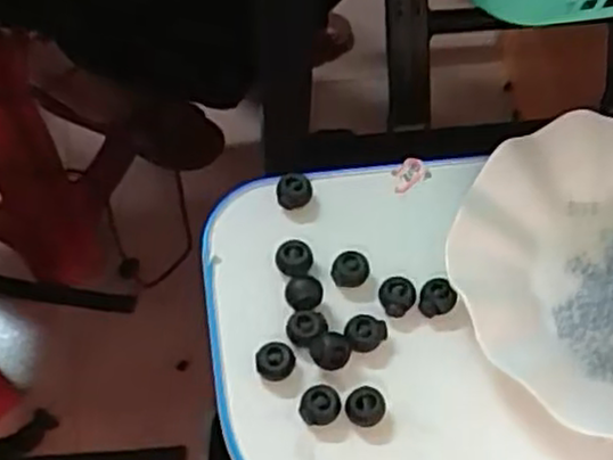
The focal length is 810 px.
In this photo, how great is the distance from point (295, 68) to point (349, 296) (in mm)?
953

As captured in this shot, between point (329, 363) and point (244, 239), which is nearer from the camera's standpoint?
point (329, 363)

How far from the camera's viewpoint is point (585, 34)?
127.8cm

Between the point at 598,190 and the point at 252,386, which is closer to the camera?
the point at 252,386

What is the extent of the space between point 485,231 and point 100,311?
0.802 m

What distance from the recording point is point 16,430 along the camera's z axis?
1013 millimetres

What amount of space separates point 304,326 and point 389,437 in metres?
0.065

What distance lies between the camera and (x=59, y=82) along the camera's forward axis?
38.61 inches

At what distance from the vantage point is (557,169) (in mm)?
424

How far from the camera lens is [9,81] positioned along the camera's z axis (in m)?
0.843

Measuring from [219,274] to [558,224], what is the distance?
17.7cm

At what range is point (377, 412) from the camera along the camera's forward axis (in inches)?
14.00

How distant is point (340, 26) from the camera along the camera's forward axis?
136.1 cm

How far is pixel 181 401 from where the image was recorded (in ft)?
3.429

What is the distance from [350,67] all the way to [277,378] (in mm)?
1013

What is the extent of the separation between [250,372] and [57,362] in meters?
0.772

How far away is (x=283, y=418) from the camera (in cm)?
36.3

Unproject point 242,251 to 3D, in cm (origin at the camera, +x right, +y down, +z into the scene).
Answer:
(-3.1, 1.1, 40.6)

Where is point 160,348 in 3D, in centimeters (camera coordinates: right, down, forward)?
(-18.9, 15.9, 108.2)

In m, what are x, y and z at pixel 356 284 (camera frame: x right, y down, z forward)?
(0.025, 0.027, 0.396)
